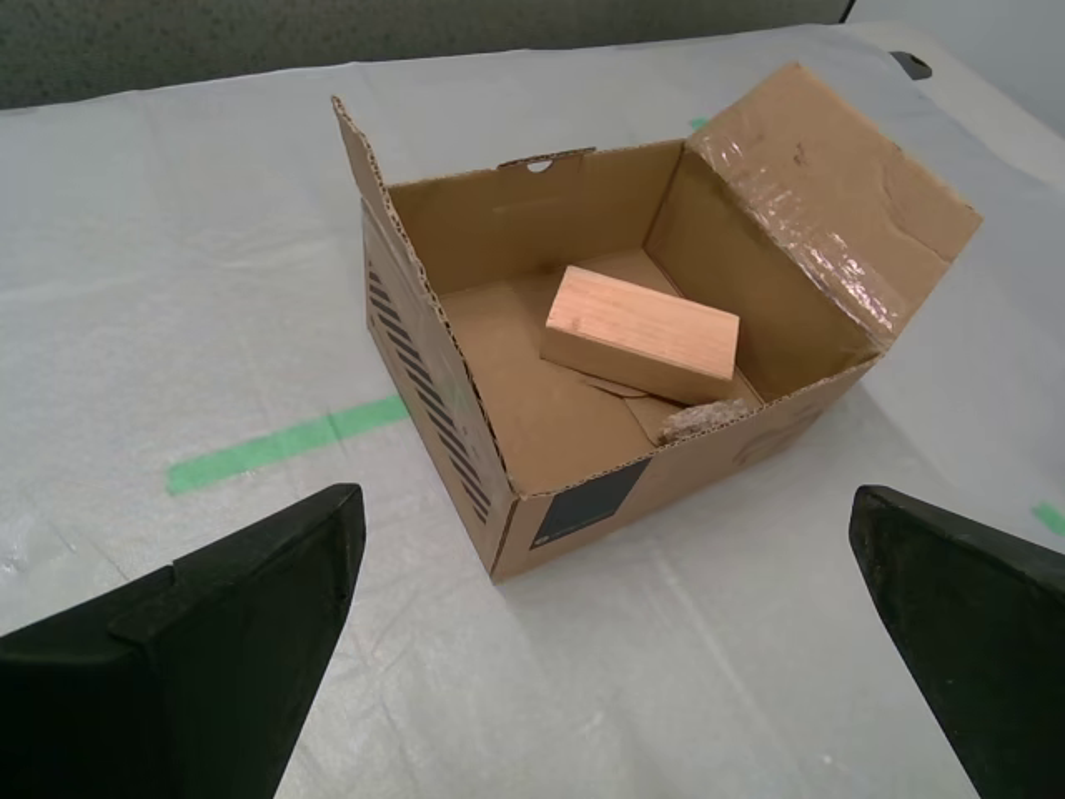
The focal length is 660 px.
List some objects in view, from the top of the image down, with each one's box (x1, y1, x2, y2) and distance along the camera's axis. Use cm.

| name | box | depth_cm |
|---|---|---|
| open cardboard box | [334, 65, 980, 579] | 39.9 |
| wooden block | [541, 266, 739, 404] | 42.1 |
| green tape strip | [166, 395, 408, 496] | 36.4 |

